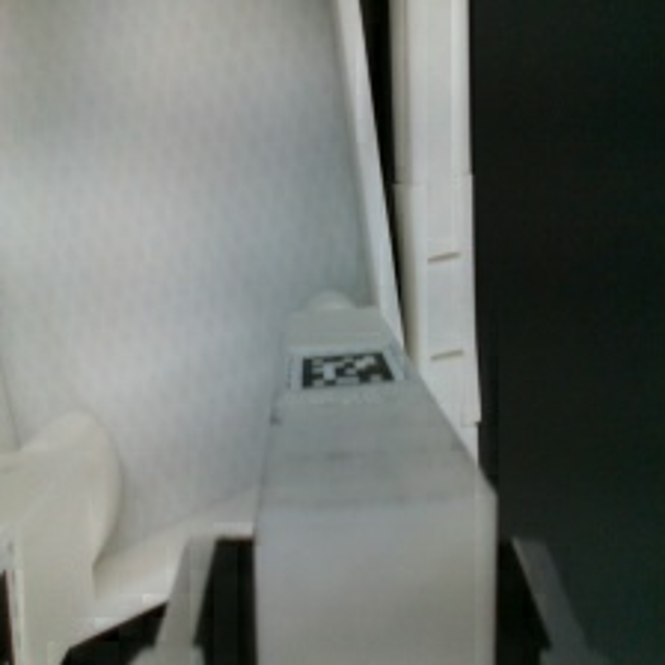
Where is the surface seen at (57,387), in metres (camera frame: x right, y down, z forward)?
(-0.101, 0.012, 0.171)

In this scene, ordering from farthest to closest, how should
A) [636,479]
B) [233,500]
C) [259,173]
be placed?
[636,479] → [259,173] → [233,500]

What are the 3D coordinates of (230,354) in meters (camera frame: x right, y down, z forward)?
(-0.042, 0.006, 0.185)

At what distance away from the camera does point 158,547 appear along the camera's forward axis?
0.155 meters

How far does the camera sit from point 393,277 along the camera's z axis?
16.8cm

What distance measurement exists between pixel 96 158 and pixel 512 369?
170mm

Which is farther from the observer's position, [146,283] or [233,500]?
[146,283]

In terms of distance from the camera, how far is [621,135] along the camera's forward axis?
191 mm

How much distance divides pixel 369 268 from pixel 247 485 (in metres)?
0.063

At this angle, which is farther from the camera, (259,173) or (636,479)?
(636,479)

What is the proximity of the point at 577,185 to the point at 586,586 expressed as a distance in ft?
0.329

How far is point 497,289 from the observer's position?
194 mm

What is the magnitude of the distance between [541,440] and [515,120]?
0.077 m

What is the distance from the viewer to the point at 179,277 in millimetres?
181

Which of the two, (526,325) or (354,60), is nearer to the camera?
(354,60)

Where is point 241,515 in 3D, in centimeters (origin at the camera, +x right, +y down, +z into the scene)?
(-3.1, 3.5, 15.4)

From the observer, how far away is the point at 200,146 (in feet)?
0.580

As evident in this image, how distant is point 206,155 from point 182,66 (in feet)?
0.064

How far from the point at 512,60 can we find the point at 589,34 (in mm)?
32

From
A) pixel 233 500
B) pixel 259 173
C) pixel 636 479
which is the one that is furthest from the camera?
pixel 636 479

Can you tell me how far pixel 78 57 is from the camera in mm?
170

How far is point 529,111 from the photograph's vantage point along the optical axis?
187 millimetres

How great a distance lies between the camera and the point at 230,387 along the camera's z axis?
0.182 meters
